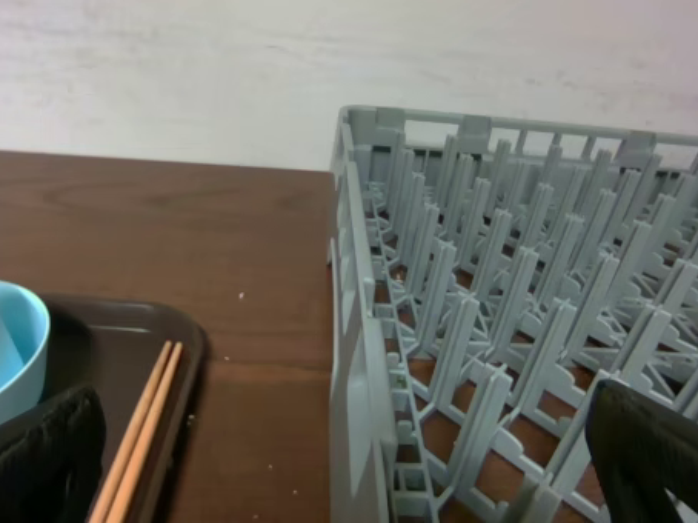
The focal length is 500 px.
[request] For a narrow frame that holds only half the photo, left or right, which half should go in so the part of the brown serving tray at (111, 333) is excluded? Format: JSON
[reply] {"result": "right"}
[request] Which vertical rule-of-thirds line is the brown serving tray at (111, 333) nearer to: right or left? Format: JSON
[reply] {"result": "left"}
